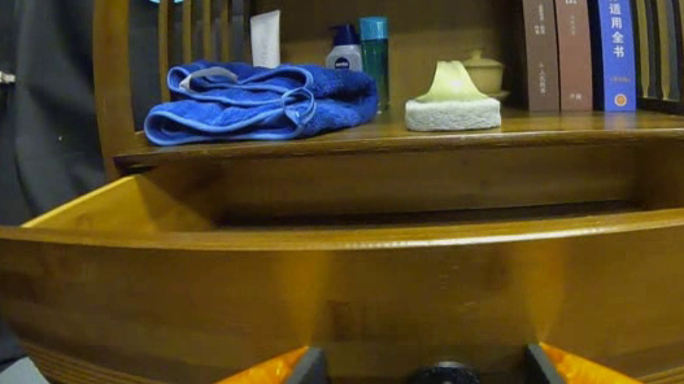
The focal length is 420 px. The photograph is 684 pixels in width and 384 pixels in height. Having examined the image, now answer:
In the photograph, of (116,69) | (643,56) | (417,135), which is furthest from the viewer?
(643,56)

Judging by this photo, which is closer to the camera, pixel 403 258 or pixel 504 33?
pixel 403 258

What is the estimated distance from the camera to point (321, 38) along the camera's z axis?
60.5 centimetres

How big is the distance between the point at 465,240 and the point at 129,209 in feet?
0.884

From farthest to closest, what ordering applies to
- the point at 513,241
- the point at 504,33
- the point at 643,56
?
the point at 504,33 > the point at 643,56 > the point at 513,241

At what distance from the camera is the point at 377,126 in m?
0.370

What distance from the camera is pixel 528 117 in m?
0.357

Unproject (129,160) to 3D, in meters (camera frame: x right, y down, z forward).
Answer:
(-0.182, -0.029, 0.328)

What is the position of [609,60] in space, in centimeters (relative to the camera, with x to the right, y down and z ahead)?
(28.3, -16.8, 37.4)

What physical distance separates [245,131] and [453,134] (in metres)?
0.164

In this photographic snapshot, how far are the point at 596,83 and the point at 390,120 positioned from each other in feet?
0.787

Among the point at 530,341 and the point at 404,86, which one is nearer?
the point at 530,341

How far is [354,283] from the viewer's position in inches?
5.33

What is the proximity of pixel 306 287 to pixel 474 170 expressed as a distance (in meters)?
0.310

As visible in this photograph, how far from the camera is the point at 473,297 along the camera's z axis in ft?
0.426

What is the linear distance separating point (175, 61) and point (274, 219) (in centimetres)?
23.2

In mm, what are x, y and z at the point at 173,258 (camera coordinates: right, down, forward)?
(-63, 28, 146)

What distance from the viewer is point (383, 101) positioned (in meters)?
0.550

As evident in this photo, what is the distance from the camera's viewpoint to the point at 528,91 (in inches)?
16.66

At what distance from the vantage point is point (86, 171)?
1076 millimetres

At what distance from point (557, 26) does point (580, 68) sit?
61mm

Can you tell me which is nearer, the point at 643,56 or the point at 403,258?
the point at 403,258

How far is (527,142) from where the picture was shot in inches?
10.51
